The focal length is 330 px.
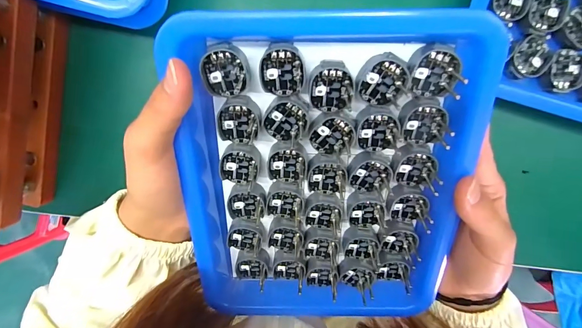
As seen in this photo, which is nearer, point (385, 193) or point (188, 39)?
point (188, 39)

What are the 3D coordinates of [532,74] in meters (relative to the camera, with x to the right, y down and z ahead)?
(0.168, -0.062, 0.226)

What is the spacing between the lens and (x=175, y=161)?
191 millimetres

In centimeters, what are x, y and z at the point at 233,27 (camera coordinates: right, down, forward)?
(-3.0, -7.1, 17.0)

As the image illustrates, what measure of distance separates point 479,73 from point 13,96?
26.0cm

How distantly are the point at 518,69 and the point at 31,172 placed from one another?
13.89 inches

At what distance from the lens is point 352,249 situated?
242 millimetres

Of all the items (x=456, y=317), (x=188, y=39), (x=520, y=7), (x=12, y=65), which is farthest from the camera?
(x=456, y=317)

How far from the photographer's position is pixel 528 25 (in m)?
0.220

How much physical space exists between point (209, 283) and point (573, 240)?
0.793m

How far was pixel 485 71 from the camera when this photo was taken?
164mm

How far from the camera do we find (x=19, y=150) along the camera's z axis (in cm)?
20.9

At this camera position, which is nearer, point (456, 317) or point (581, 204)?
point (456, 317)

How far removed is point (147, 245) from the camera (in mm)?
221

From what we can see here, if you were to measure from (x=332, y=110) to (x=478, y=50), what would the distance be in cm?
7.9

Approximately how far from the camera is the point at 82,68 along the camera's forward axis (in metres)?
0.250

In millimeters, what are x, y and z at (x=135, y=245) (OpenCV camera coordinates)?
(-104, 55, 220)

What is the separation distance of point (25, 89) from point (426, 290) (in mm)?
300

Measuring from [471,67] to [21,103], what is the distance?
0.259 m

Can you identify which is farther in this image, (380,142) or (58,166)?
(58,166)

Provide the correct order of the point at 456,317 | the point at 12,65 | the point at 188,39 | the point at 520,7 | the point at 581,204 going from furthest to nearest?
the point at 581,204, the point at 456,317, the point at 520,7, the point at 12,65, the point at 188,39

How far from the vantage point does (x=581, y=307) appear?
0.549 meters

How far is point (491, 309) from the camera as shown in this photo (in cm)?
23.7
